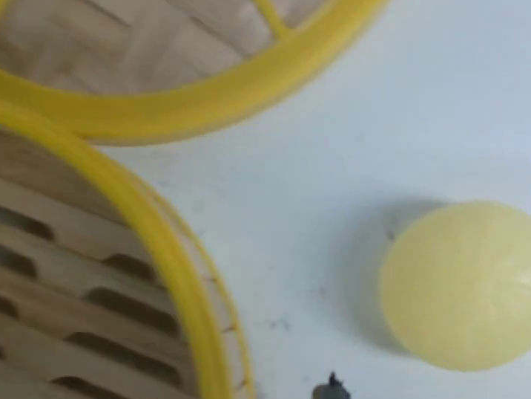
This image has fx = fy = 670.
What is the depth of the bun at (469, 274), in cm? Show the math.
Real span ≈ 5.1 cm
Endpoints: (458, 204), (486, 369)
Span in pixels = √((486 - 458)² + (369 - 204)²) = 167 px
Depth = focal length · real span / span in pixels = 670 · 5.1 / 167 = 20.5 cm
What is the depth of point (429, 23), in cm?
24.9
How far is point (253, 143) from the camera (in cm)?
25.3
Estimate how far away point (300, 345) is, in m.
0.243
